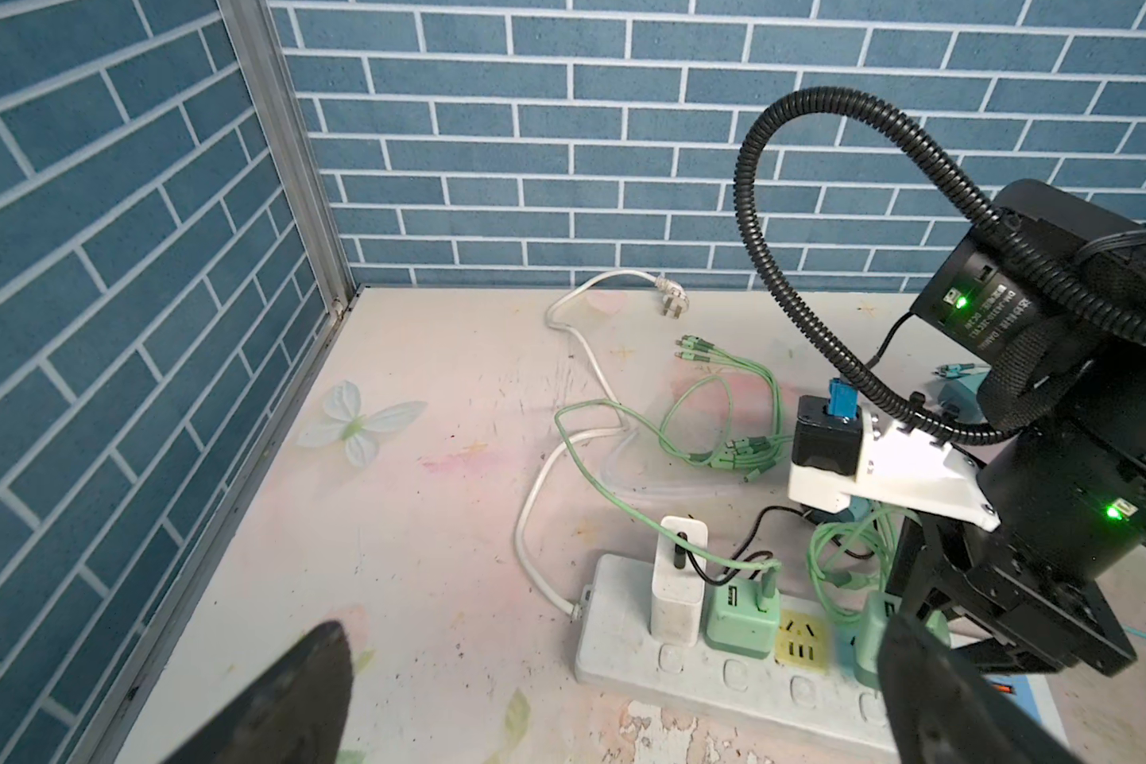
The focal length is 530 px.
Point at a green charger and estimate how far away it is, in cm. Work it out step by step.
Location: (742, 607)
Endpoints: (737, 654), (746, 578)
Size in pixels = sqrt((746 - 737)^2 + (654 - 578)^2) = 77 px
True size ≈ 4.9 cm
Distance from the camera = focal length * true size / size in pixels = 530 * 4.9 / 77 = 33.7 cm
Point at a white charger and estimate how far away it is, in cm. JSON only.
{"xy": [679, 578], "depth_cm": 34.0}
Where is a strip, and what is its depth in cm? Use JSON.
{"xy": [611, 627], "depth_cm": 37.8}
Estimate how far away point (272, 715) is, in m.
0.072
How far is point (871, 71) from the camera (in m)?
0.583
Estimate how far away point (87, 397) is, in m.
0.375
